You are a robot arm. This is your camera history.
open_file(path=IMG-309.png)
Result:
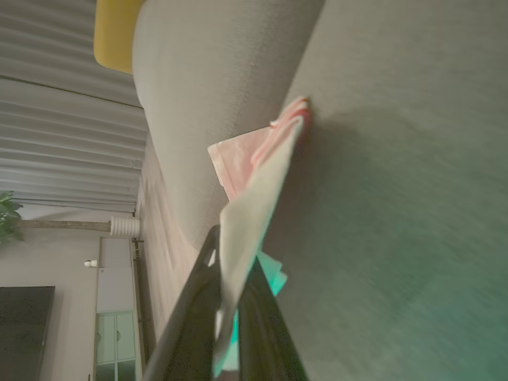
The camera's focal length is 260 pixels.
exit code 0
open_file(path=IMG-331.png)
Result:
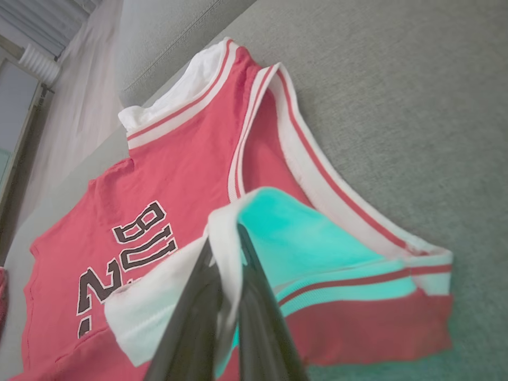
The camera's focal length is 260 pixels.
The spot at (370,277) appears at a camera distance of 0.12 meters.
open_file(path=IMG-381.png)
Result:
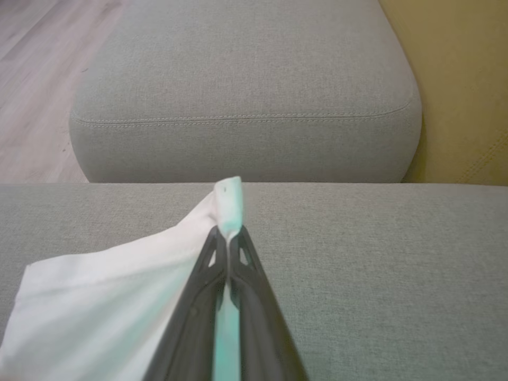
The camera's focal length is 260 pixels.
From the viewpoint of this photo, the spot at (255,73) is 0.39 meters away.
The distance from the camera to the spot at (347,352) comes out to 0.16 meters.
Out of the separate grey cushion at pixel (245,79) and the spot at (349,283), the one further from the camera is the separate grey cushion at pixel (245,79).
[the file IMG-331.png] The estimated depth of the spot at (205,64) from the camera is 0.25 meters.
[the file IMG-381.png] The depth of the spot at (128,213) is 0.24 meters.
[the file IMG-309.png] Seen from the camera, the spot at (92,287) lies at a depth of 2.52 meters.
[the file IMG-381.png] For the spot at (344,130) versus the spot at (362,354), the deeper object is the spot at (344,130).
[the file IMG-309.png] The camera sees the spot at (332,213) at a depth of 0.15 meters.
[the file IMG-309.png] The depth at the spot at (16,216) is 2.60 meters.
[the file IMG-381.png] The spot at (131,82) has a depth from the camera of 0.40 meters.
